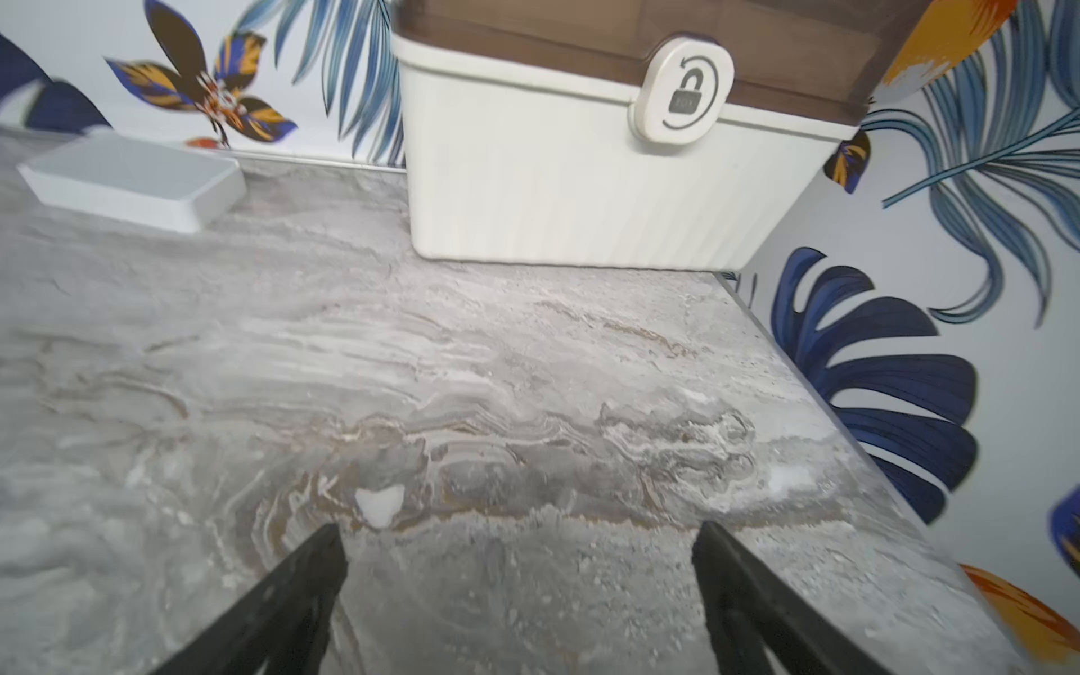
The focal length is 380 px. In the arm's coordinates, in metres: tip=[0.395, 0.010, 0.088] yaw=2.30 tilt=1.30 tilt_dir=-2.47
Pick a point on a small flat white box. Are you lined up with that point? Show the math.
Small flat white box: pixel (133, 175)
Spot straight below the gripper: (486, 625)
Gap right in the image ~ -0.264 m
Gap up in the image ~ 0.217 m
Image right, in the arm's axes = (cos(yaw), sin(yaw)) = (cos(2.30), sin(2.30)) = (-0.666, 0.746)
Image up, in the arm's axes = (-sin(yaw), cos(yaw)) = (-0.746, -0.666)
Move = gap right * image right + gap up * image up = -0.264 * (-0.666, 0.746) + 0.217 * (-0.746, -0.666) = (0.014, -0.341) m
New position = tip + move = (0.395, 0.010) + (0.014, -0.341) = (0.409, -0.331) m
Length of the move = sqrt(0.014**2 + (-0.341)**2) = 0.341 m
Lined up (within 0.02 m)? 0.341 >= 0.02, so no
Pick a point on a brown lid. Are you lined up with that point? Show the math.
Brown lid: pixel (540, 34)
Spot straight below the gripper: (486, 625)
Gap right in the image ~ -0.007 m (measured in the arm's xy plane; from this camera angle, the point appears right of the landing spot)
Gap up in the image ~ 0.218 m
Image right, in the arm's axes = (cos(yaw), sin(yaw)) = (cos(2.30), sin(2.30)) = (-0.666, 0.746)
Image up, in the arm's axes = (-sin(yaw), cos(yaw)) = (-0.746, -0.666)
Move = gap right * image right + gap up * image up = -0.007 * (-0.666, 0.746) + 0.218 * (-0.746, -0.666) = (-0.158, -0.150) m
New position = tip + move = (0.395, 0.010) + (-0.158, -0.150) = (0.237, -0.140) m
Length of the move = sqrt((-0.158)**2 + (-0.150)**2) = 0.218 m
Lined up (within 0.02 m)? 0.218 >= 0.02, so no
